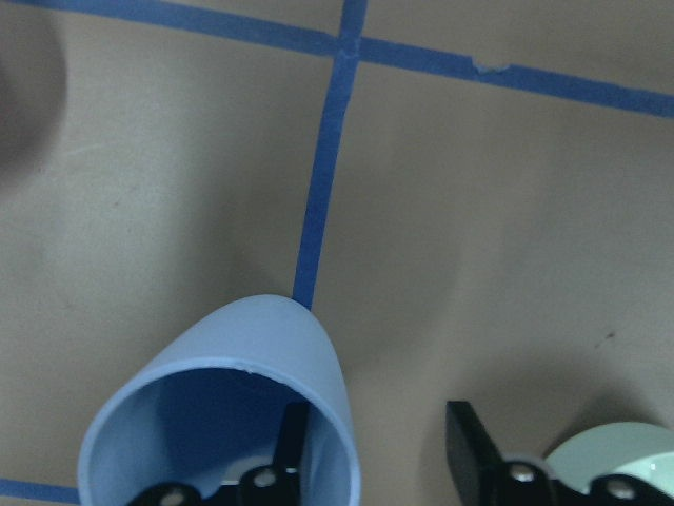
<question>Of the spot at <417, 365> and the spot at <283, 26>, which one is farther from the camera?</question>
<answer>spot at <417, 365></answer>
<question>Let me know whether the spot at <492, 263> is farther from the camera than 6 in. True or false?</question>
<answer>true</answer>
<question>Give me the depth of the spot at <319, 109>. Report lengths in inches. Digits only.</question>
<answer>9.0</answer>
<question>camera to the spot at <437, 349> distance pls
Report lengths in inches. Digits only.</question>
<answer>10.0</answer>
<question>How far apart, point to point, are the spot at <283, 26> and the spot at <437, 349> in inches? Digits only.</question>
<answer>6.8</answer>
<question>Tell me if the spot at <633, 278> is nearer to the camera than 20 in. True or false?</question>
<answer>true</answer>
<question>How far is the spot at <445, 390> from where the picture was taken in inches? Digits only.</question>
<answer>10.2</answer>
